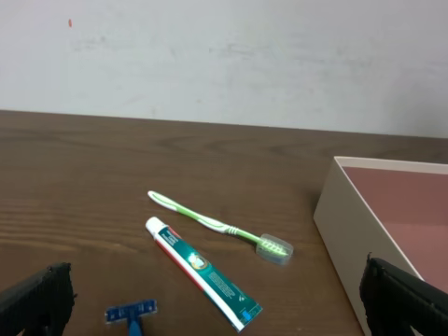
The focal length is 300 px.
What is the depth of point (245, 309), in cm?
26.6
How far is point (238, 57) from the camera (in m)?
0.55
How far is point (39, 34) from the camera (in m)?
0.51
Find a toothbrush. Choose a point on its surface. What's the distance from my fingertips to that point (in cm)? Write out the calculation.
Where the fingertips would meet: pixel (207, 275), depth: about 9.5 cm
Toothbrush: pixel (274, 248), depth: about 31.7 cm
Forward = object depth - fingertip depth = 31.7 - 9.5 = 22.2 cm
Right of the fingertips: about 6.8 cm
Down from the fingertips: about 5.0 cm
Straight-line distance = sqrt(forward^2 + right^2 + down^2) = sqrt(22.2^2 + 6.8^2 + 5.0^2) = 23.8 cm
